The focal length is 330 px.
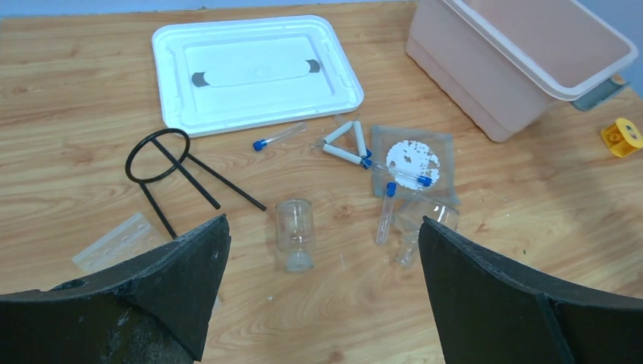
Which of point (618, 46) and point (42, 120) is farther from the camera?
point (618, 46)

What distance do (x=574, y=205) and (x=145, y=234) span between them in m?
0.605

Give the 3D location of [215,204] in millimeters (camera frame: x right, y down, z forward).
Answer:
(-137, 24, 402)

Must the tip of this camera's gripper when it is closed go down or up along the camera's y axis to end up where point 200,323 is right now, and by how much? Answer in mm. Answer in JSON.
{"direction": "down", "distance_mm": 31}

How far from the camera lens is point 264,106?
489 millimetres

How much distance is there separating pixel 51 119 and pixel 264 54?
31.1cm

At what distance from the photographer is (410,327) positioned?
1.245 ft

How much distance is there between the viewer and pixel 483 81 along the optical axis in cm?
48.4

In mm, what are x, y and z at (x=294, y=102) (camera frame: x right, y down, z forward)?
(-50, -126, 501)

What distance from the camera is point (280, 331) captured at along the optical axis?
1.165 feet

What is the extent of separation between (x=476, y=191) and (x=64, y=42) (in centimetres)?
65.9

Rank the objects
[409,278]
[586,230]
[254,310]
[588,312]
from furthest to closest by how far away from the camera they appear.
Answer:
[586,230], [409,278], [254,310], [588,312]

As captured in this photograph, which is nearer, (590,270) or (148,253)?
(148,253)

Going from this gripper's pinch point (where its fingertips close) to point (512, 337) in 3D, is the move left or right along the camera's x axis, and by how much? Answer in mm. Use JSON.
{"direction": "right", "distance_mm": 44}

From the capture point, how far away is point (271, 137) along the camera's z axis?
0.469 metres

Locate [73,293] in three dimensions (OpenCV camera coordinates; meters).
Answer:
(-0.051, 0.022, 0.065)

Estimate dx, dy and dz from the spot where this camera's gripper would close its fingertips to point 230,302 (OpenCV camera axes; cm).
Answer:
(-10.5, 11.2, 21.2)

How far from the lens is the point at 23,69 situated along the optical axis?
1.495 ft

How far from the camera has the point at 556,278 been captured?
0.083 meters

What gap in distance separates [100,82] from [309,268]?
40.0 centimetres

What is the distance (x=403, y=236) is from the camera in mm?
430

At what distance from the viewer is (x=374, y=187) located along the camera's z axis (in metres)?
0.455

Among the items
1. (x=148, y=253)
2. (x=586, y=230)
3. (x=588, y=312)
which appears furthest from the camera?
(x=586, y=230)

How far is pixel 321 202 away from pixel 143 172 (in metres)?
0.229

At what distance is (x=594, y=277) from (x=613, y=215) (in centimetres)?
12.4

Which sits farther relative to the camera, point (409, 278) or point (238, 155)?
point (238, 155)

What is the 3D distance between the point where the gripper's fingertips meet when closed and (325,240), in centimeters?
26.7
